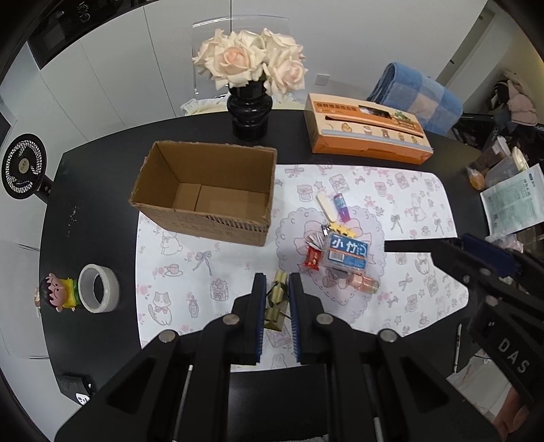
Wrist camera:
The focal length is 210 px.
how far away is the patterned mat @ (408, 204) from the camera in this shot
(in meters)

Maybe 0.435 m.

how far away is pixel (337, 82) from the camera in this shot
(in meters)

Maybe 1.108 m.

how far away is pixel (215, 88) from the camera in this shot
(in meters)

Maybe 0.832 m.

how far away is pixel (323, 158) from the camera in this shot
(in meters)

Maybe 0.442 m.

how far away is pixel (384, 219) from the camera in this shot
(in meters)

Maybe 0.414 m.

